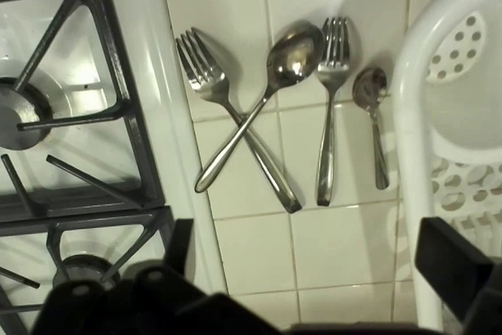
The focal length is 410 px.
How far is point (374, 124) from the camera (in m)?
0.387
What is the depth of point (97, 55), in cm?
38.8
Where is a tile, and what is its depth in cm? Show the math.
Position in the image: (256, 253)
Endpoints: (221, 258), (291, 251)
Apparent size = √((291 − 221)² + (258 − 251)²) = 70 px
Real size ≈ 8.0 cm
Depth = focal length × real size ÷ apparent size = 410 × 8.0 ÷ 70 = 46.9 cm
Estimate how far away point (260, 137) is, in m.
0.399
